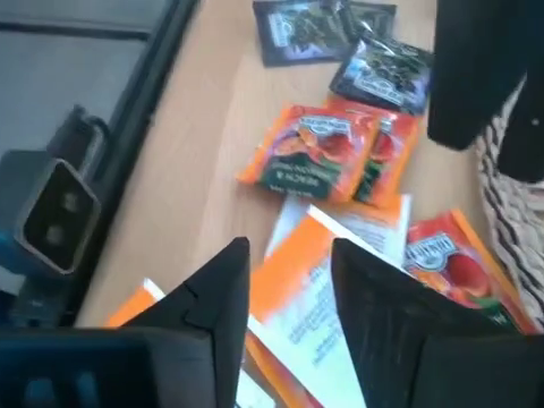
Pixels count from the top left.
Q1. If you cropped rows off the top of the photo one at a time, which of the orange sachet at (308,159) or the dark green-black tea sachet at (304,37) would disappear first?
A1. The dark green-black tea sachet.

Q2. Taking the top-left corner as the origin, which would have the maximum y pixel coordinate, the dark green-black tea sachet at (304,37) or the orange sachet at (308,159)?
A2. The orange sachet.

